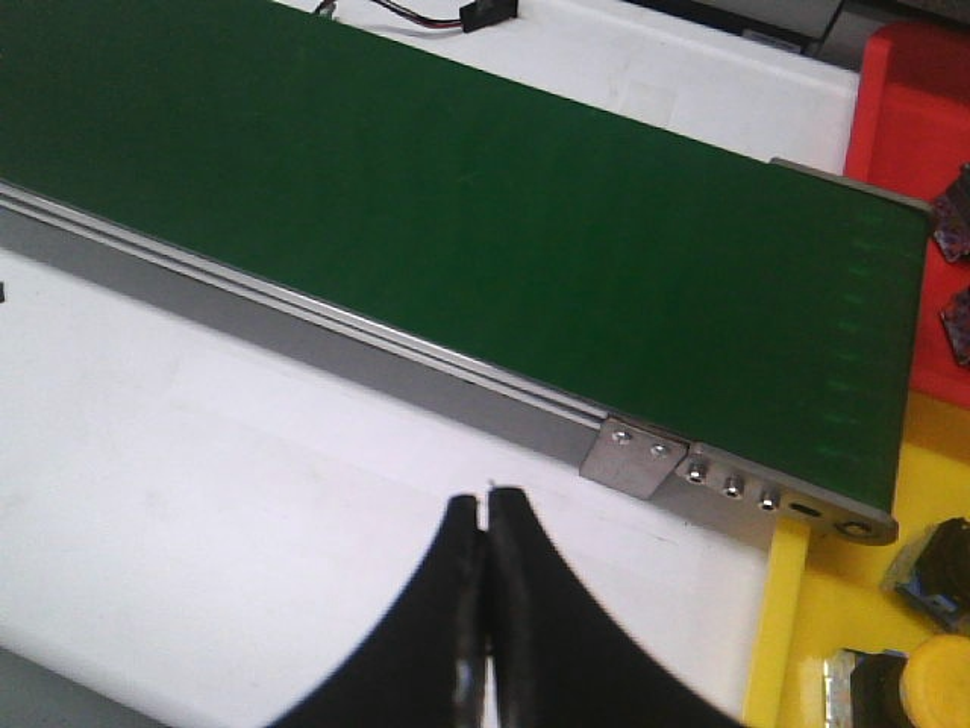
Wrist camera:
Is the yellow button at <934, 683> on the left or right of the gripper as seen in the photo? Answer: I'm going with right.
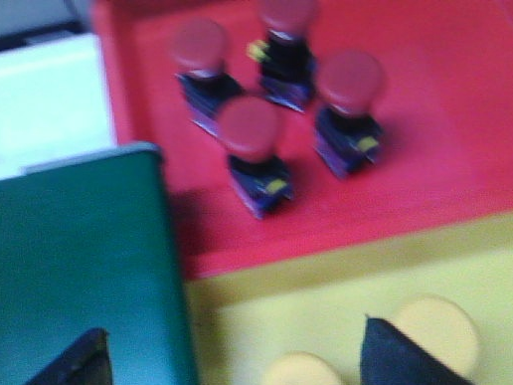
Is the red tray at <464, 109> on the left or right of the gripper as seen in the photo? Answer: I'm going with right.
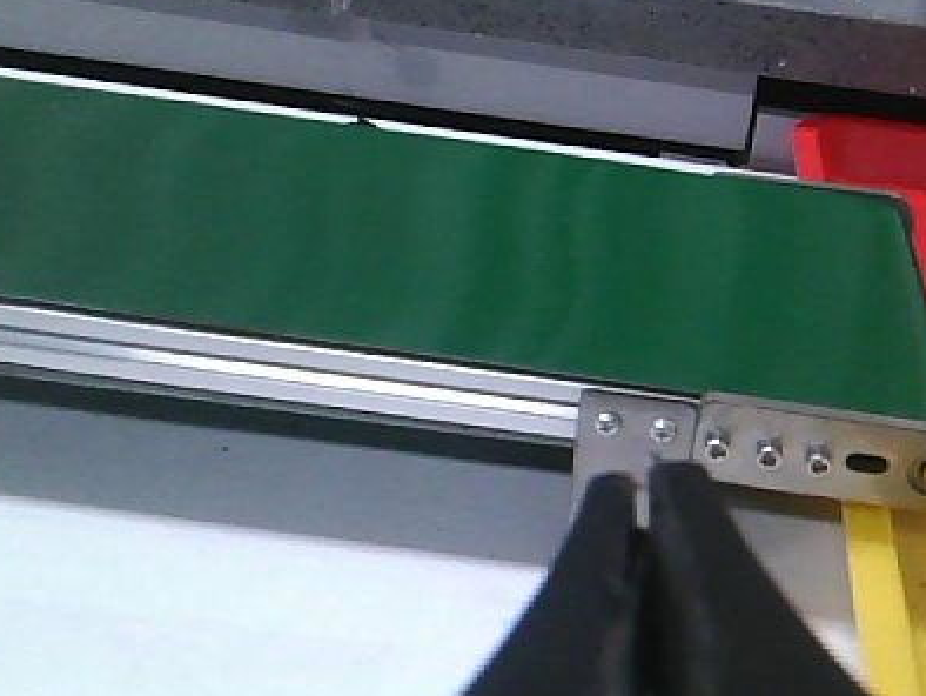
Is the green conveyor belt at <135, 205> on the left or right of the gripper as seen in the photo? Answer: I'm going with left.
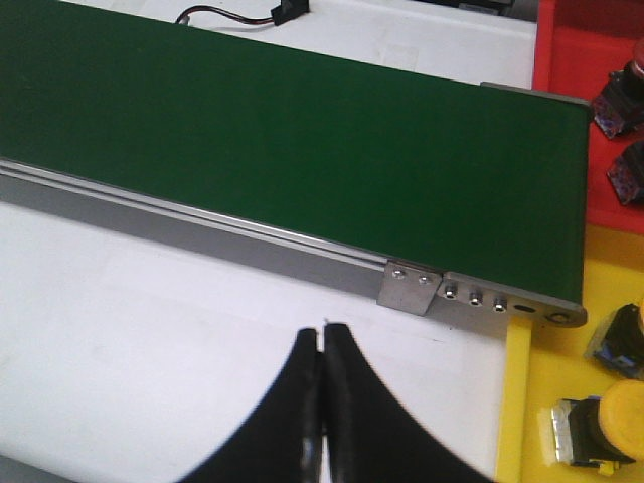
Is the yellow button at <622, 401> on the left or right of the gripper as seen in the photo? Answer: I'm going with right.
